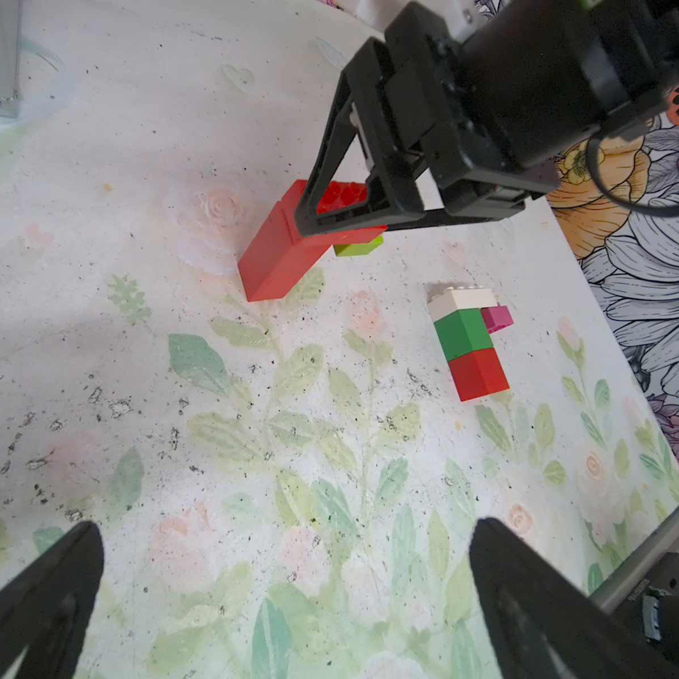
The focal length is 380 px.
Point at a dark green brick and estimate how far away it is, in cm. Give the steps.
Location: (460, 329)
Edge pixels: (440, 340), (485, 325)
Size in pixels = sqrt((485 - 440)^2 + (340 - 325)^2) = 47 px
True size ≈ 4.4 cm
Distance from the camera = focal length * true size / size in pixels = 380 * 4.4 / 47 = 35.6 cm
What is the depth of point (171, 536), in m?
0.218
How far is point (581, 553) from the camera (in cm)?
36.5
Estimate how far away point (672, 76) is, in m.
0.121
